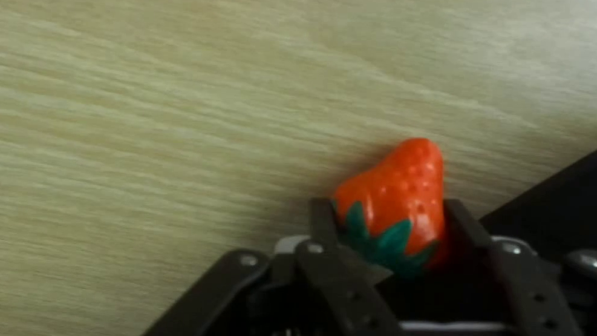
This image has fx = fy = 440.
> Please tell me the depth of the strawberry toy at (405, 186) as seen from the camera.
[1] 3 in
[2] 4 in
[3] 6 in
3
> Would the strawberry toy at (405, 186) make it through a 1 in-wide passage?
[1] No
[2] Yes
1
